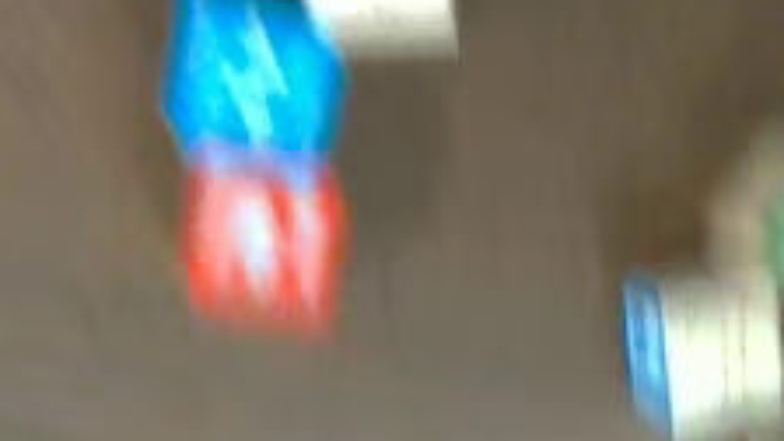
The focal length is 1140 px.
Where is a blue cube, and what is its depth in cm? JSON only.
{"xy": [257, 71], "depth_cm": 23.5}
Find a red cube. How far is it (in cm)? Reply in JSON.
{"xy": [264, 215], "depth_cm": 24.1}
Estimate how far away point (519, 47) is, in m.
0.278
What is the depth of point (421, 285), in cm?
28.3
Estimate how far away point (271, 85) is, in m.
0.236
